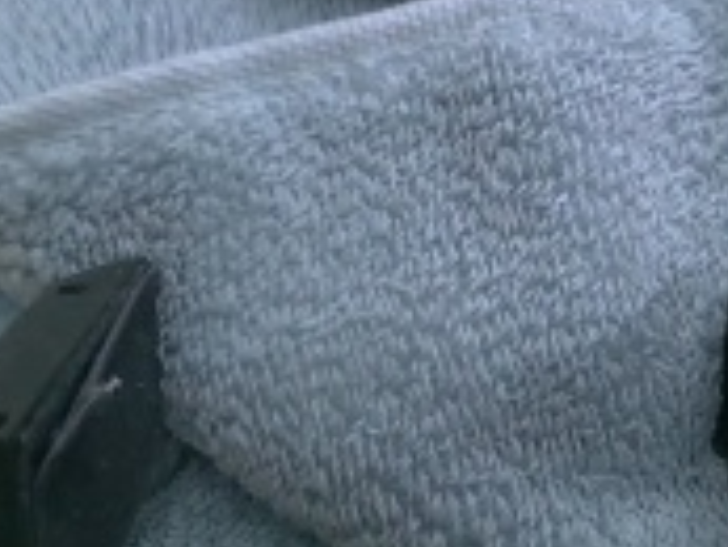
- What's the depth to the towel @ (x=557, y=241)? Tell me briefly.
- The towel @ (x=557, y=241) sits about 3.7 in away.
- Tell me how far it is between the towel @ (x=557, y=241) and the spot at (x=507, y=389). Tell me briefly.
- Around 0.6 in.
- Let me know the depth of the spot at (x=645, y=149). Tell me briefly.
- About 3.9 in.
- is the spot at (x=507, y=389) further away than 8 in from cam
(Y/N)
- N.
